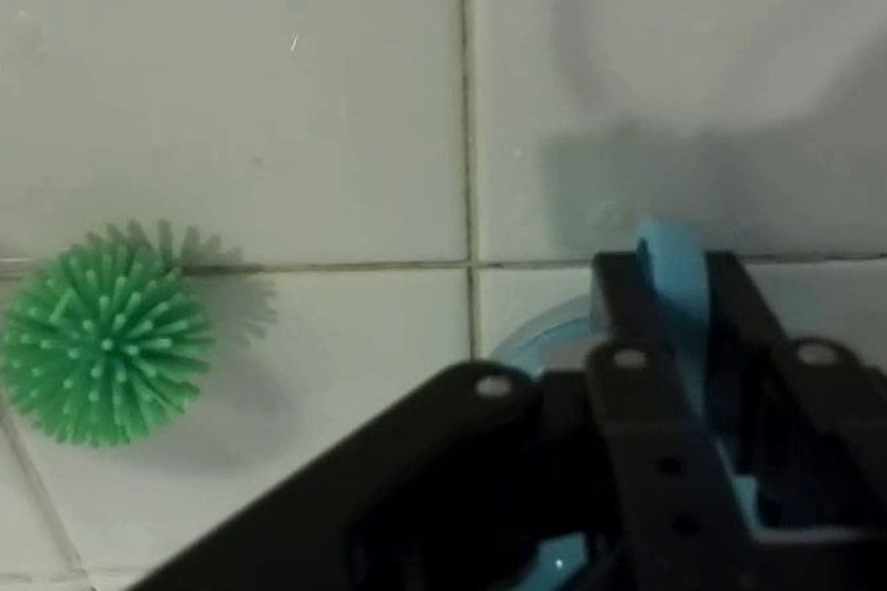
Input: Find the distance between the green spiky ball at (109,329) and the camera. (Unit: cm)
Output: I'd say 17.6 centimeters.
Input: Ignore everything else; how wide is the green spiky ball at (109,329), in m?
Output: Just about 0.037 meters.
